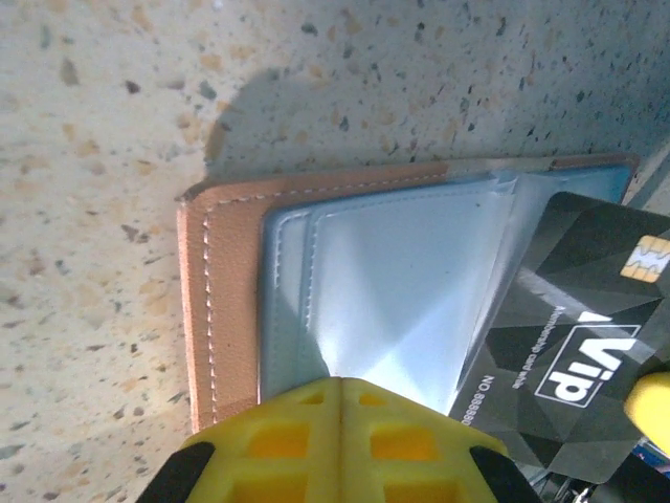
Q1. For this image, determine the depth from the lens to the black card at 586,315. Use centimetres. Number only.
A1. 10.7

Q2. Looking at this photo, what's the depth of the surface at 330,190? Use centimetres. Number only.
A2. 7.5

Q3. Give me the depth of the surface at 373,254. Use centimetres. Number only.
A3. 8.3

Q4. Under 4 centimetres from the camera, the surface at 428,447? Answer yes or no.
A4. no

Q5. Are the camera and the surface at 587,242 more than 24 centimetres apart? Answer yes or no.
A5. no

